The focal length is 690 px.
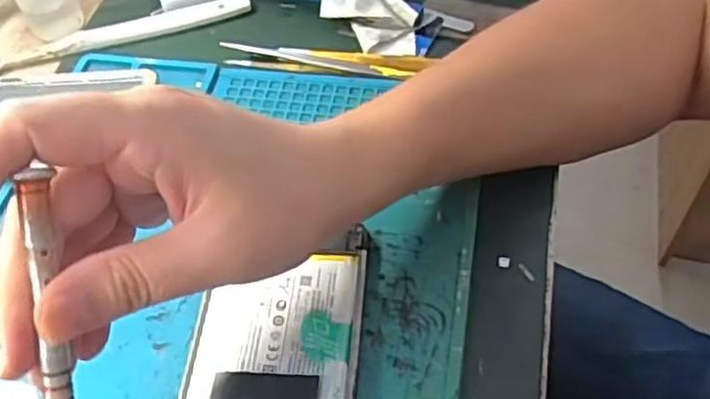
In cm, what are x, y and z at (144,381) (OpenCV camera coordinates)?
(-9.1, 7.9, 29.4)

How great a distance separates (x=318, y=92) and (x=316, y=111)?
0.60 inches

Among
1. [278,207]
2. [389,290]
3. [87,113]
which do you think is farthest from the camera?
[389,290]

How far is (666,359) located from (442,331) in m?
0.32

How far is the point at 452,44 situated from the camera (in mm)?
417

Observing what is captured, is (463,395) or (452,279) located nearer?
(463,395)

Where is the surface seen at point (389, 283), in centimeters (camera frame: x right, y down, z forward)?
(1.6, 3.9, 31.8)

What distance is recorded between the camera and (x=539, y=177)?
343 millimetres

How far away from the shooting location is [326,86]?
1.311ft

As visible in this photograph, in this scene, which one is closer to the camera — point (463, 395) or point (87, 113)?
point (87, 113)

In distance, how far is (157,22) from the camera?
43.8cm

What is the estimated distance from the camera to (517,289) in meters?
0.31

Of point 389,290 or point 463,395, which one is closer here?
point 463,395

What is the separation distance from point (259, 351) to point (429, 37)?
22.3 centimetres

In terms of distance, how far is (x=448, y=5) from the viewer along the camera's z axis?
43.4 centimetres

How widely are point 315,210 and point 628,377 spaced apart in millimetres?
427

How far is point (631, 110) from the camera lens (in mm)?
332

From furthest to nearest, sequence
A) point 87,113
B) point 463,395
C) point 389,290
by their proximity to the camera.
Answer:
1. point 389,290
2. point 463,395
3. point 87,113

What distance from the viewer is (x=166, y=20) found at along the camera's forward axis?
1.444 ft

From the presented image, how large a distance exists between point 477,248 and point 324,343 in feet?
0.29

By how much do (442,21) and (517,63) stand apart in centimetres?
12.8

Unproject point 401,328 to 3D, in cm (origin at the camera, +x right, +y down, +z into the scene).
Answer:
(2.0, 5.7, 30.4)

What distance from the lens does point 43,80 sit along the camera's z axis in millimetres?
403
